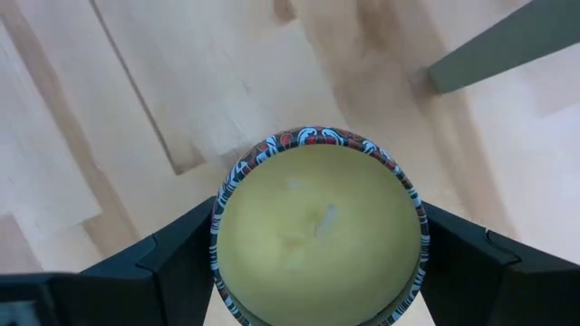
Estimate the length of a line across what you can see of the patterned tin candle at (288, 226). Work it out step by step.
Real size ≈ 5.9 cm
Endpoints: (212, 226), (426, 226)
Apparent size = 426 - 212 = 214 px
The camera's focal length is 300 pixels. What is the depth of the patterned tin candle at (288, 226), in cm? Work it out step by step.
Depth = focal length * real size / apparent size = 300 * 5.9 / 214 = 8.3 cm
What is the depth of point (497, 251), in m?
0.065
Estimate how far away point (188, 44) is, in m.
0.142
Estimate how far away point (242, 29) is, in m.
0.141
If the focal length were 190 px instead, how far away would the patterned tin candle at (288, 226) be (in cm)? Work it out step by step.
Depth = focal length * real size / apparent size = 190 * 5.9 / 214 = 5.2 cm
